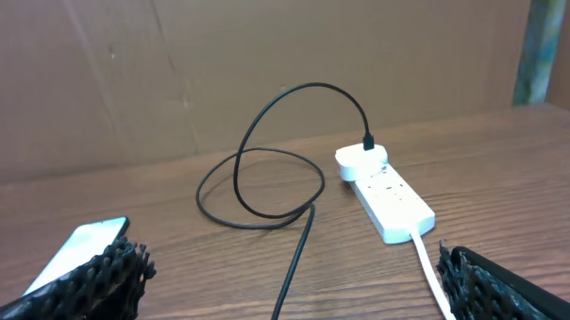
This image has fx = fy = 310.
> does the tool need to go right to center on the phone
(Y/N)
N.
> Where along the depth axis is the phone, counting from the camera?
~414 mm.
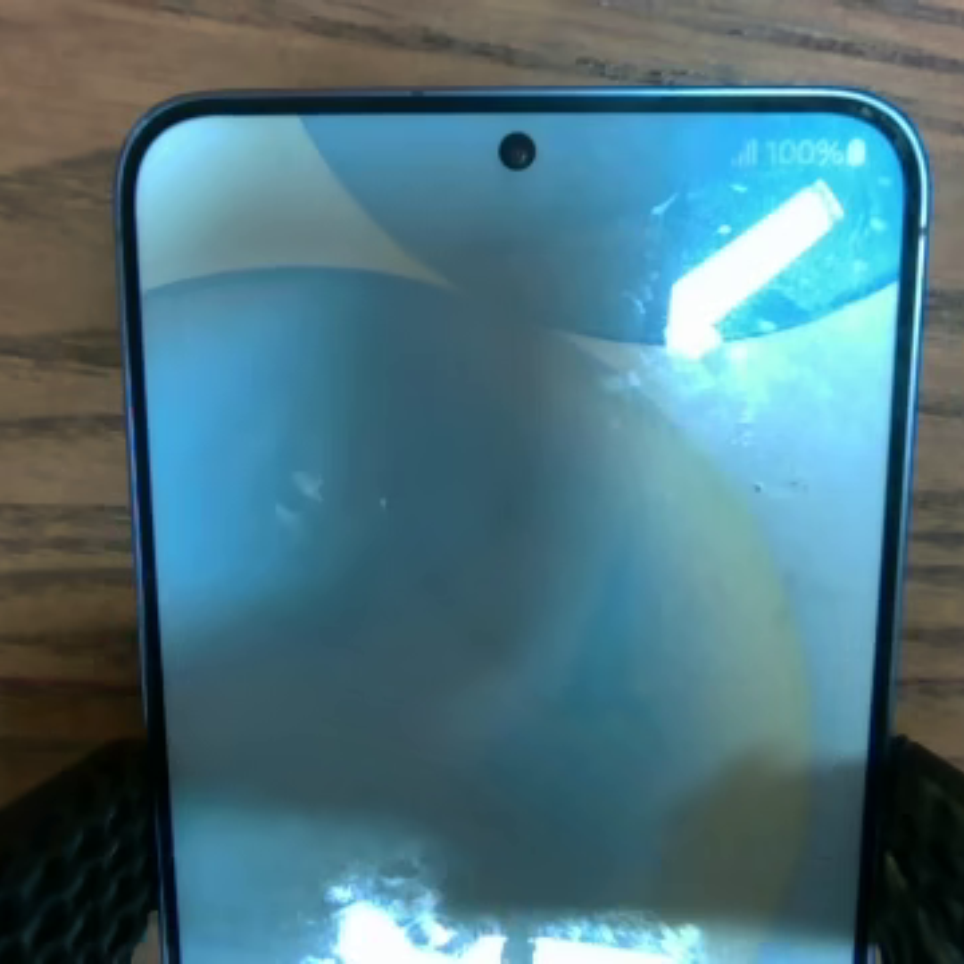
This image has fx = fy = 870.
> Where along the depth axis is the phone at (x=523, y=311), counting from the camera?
~82 mm.
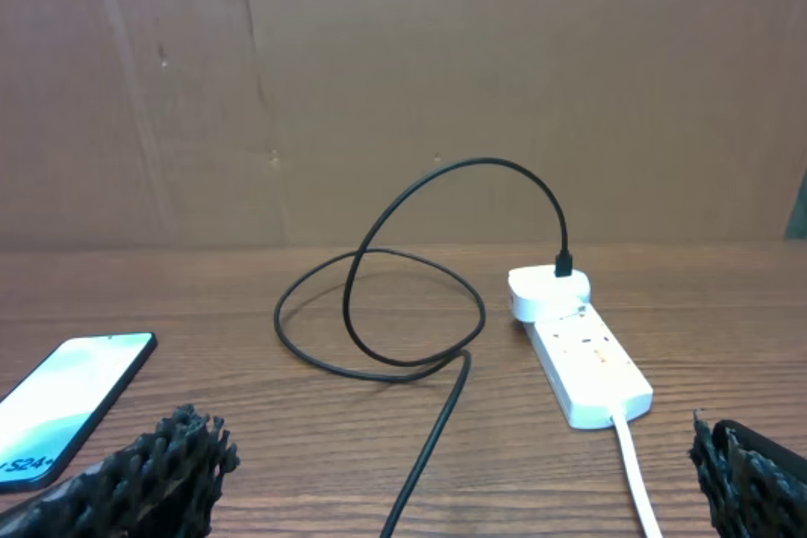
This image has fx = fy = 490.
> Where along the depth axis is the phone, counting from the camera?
~336 mm.
